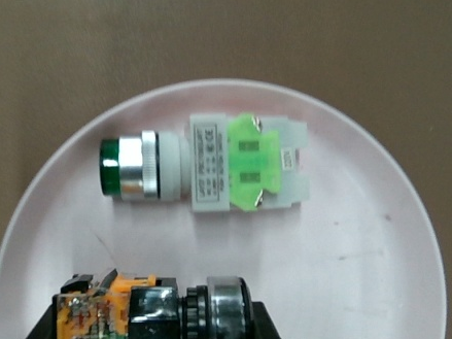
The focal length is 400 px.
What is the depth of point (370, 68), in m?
0.186
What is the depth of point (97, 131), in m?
0.160
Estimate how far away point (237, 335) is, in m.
0.130
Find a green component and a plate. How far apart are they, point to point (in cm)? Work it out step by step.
Green component: pixel (254, 150), depth ≈ 15.3 cm
Plate: pixel (343, 266), depth ≈ 18.1 cm
Gap in the image plane ≈ 6.9 cm
Depth gap = 18.1 - 15.3 = 2.8 cm
Distance = √(gap in the image plane² + depth gap²) = √(6.9² + 2.8²) = 7.4 cm
